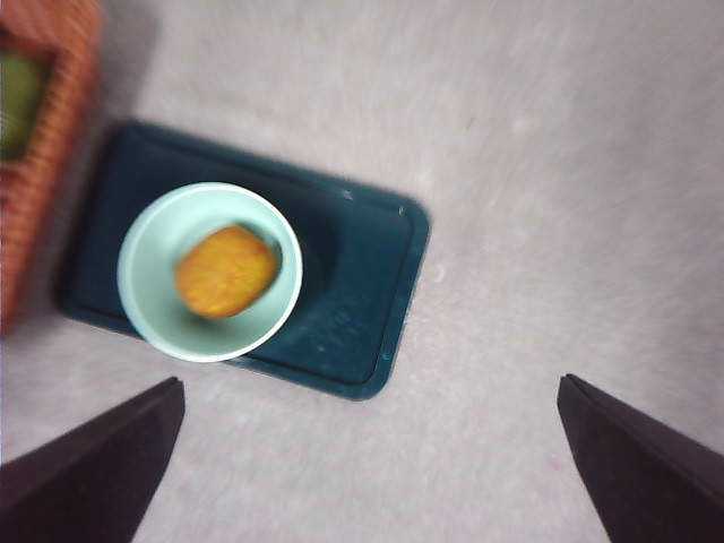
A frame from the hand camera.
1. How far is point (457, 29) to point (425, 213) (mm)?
161 mm
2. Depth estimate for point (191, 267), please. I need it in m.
0.358 m
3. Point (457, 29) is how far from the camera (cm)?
42.8 cm
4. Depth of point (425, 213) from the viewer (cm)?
40.1 cm
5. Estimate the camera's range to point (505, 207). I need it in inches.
16.2 in
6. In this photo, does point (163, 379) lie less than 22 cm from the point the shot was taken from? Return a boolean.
false
